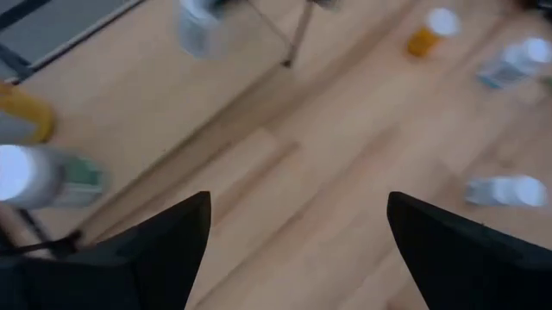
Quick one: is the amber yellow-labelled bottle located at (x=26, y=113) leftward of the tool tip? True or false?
True
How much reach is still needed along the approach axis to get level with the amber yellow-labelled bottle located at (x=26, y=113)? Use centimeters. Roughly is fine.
21cm
